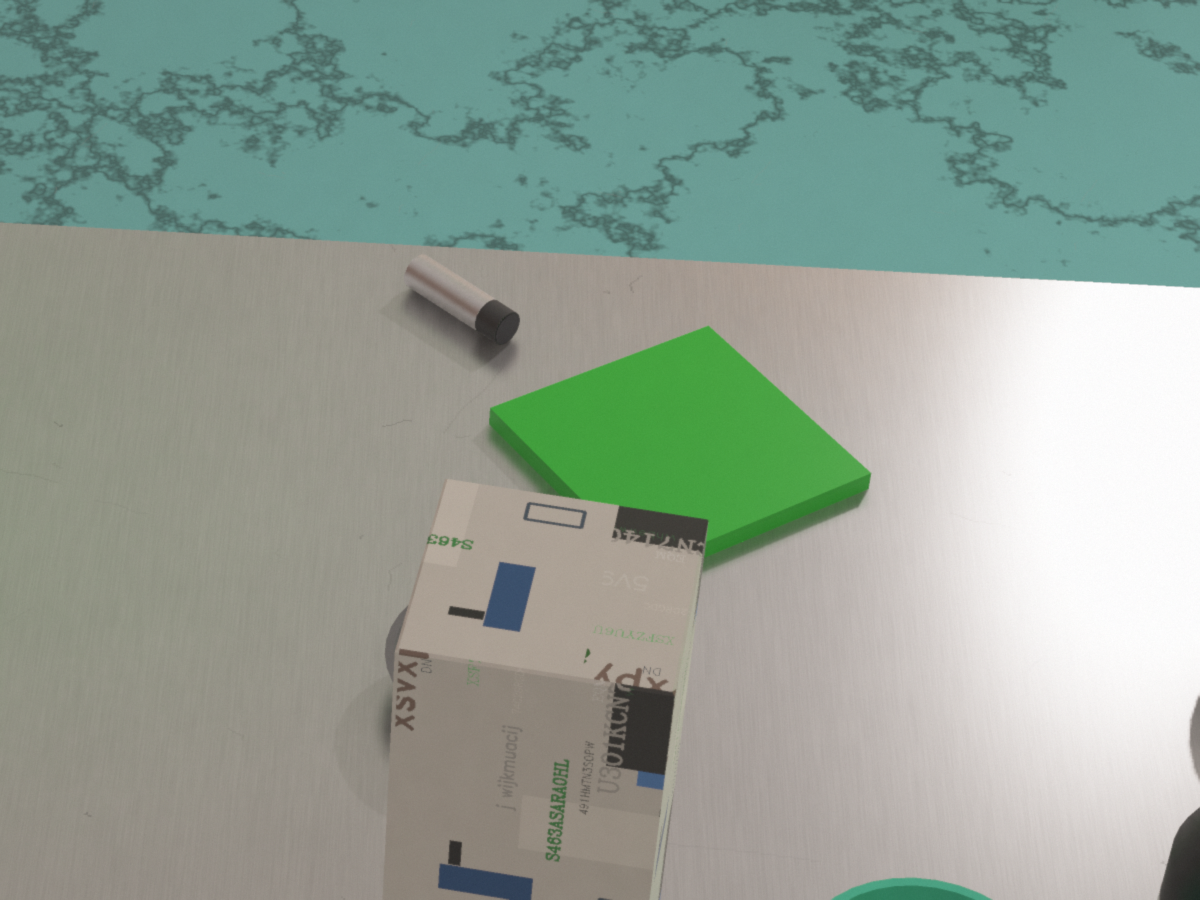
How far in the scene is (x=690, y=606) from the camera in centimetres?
86.3

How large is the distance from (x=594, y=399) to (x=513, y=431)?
0.037m

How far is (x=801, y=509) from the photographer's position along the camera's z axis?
3.972ft

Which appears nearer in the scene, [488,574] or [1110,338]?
[488,574]

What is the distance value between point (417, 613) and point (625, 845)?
0.279ft

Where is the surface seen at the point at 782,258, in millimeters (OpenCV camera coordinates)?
(132, -138, 2396)

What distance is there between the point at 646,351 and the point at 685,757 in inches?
8.28

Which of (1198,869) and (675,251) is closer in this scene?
(1198,869)

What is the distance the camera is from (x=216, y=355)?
4.135ft

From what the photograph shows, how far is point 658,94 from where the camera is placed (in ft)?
8.357

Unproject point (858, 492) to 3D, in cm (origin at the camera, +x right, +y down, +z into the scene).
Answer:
(9.6, 1.6, 122.6)

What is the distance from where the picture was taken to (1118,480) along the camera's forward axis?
1244 mm

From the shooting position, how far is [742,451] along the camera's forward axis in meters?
1.228

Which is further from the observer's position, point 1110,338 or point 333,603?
point 1110,338

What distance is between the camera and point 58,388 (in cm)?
123.8

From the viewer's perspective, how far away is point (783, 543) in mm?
1202

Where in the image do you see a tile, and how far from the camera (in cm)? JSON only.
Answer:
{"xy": [682, 440], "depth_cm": 123.0}

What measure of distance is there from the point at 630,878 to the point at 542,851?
0.97 inches
